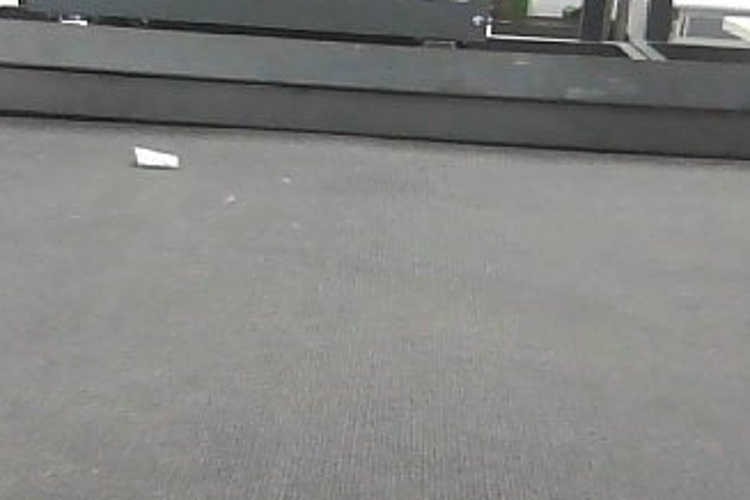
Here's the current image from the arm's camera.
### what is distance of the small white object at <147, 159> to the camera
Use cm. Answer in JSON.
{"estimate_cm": 85.0}

